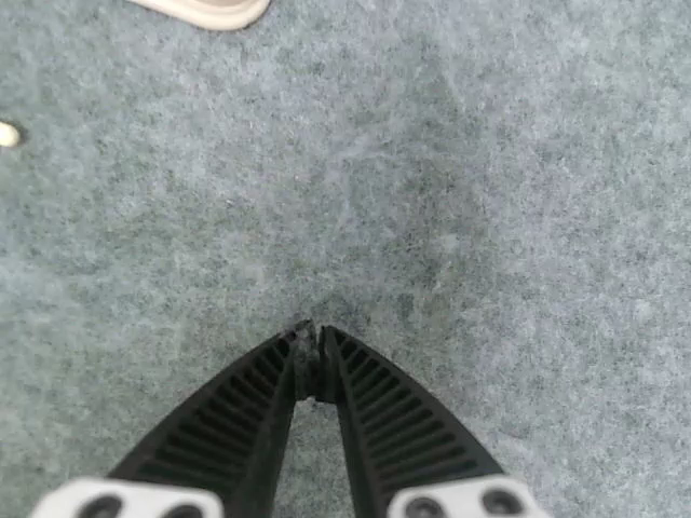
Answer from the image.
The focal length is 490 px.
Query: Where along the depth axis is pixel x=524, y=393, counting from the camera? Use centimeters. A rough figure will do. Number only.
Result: 17
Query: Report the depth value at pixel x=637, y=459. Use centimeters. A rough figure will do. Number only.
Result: 18
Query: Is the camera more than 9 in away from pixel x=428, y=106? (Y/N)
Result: N.
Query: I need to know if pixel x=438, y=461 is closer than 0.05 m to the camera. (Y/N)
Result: N.
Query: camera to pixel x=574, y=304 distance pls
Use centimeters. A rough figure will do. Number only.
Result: 18
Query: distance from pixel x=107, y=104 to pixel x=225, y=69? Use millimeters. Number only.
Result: 35
